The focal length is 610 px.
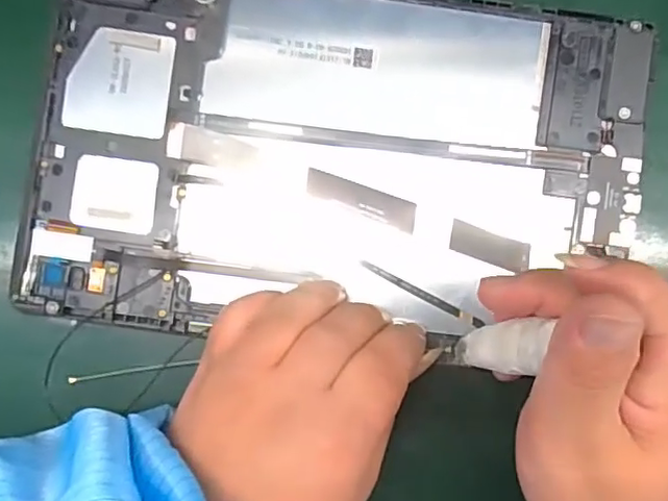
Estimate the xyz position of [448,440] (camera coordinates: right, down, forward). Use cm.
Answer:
(5.3, 8.6, 27.0)

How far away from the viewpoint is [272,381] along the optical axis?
204 millimetres

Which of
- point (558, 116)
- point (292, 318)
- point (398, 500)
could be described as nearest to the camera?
point (292, 318)

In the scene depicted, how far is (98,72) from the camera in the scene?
267mm

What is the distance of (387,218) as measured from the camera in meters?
0.248

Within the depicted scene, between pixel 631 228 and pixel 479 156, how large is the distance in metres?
0.068

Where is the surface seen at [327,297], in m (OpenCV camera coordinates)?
(-0.001, 0.018, 0.228)

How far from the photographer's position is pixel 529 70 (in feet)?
0.807

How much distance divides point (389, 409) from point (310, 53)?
14.7 centimetres

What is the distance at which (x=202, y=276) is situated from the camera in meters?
0.260

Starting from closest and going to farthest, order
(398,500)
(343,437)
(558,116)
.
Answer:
(343,437), (558,116), (398,500)

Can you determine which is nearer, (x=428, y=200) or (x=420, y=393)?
(x=428, y=200)

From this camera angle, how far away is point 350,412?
19.9 cm

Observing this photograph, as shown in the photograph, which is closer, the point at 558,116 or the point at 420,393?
the point at 558,116

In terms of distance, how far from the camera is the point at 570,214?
9.41 inches

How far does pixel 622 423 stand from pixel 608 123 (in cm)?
12.8

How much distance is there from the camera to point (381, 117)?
254 mm

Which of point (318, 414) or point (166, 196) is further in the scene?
point (166, 196)

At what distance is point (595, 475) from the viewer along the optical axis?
0.165 meters

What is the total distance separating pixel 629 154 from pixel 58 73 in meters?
0.233

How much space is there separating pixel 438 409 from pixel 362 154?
4.68 inches

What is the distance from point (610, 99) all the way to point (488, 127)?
50mm

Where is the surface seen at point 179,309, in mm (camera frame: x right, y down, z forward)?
(-60, 24, 258)
